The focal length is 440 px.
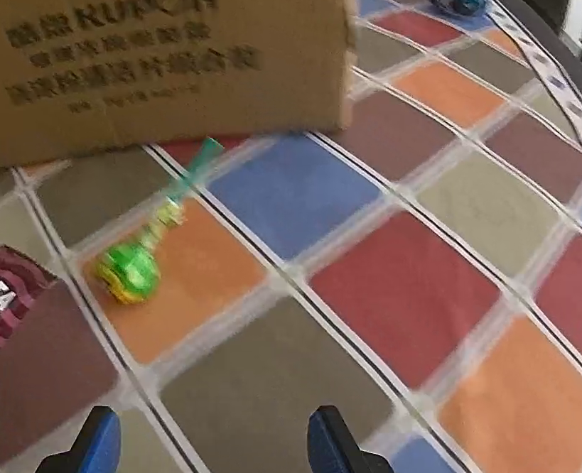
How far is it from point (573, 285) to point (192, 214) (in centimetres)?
19.2

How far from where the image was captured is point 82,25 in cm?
17.2

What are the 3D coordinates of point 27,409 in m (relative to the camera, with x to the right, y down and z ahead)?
(-0.105, 0.068, 0.143)

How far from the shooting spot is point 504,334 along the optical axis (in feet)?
0.550

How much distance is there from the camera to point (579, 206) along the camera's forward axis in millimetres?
217

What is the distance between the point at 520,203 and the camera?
216 millimetres

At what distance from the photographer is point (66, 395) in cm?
14.8

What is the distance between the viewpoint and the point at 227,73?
0.206 meters

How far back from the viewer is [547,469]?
5.15 inches

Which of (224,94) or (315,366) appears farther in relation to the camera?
(224,94)

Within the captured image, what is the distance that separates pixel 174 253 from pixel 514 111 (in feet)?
0.805

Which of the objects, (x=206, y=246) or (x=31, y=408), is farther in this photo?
(x=206, y=246)

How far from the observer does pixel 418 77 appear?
29.2cm

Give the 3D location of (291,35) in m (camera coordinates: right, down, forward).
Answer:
(0.003, -0.095, 0.193)

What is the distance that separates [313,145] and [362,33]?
0.161 meters

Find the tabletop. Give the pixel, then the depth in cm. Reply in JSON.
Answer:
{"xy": [386, 263], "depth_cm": 19.0}

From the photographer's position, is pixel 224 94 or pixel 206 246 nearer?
pixel 206 246

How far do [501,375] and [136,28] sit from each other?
217 millimetres
